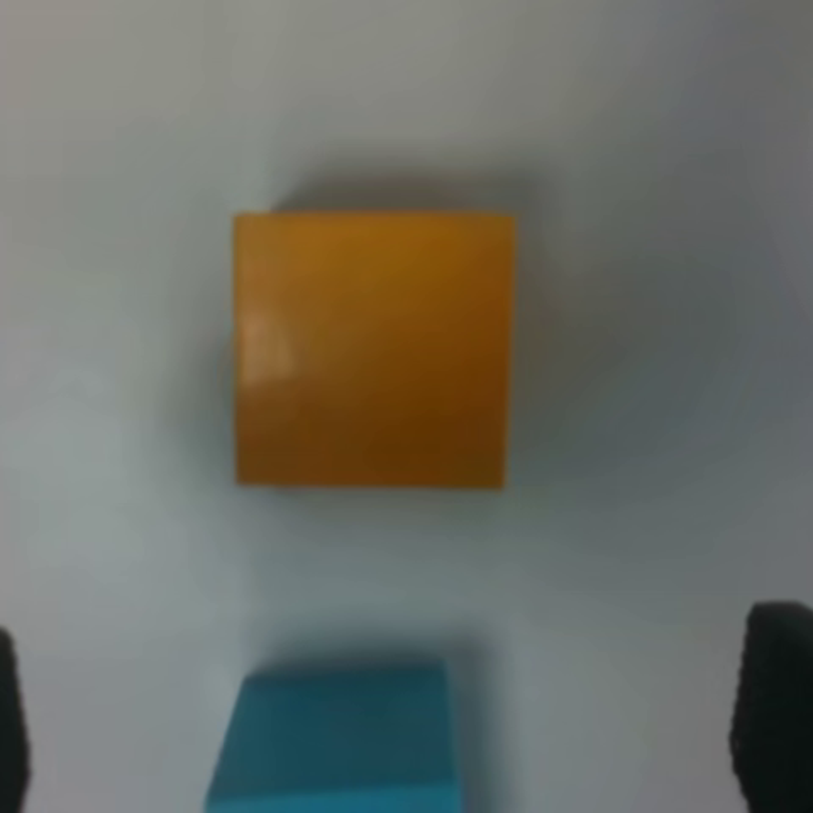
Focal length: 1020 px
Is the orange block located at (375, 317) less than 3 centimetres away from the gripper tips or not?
No.
